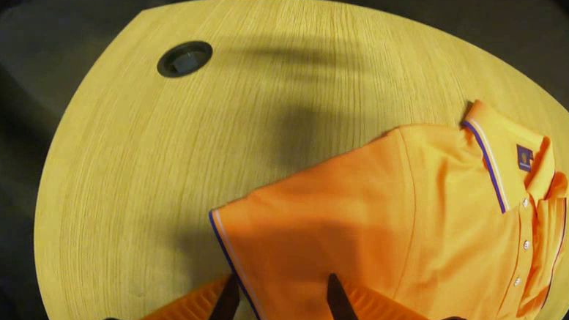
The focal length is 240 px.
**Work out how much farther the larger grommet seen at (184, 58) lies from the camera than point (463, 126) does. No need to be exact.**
Relative to the camera, the larger grommet seen at (184, 58) is deeper than point (463, 126) by 37mm.

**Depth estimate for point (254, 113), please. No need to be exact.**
Point (254, 113) appears at a camera distance of 181mm.

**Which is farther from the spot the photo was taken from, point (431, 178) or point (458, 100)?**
Of point (431, 178) and point (458, 100), the more remote from the camera is point (458, 100).

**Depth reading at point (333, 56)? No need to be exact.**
The photo places point (333, 56) at a depth of 200mm.

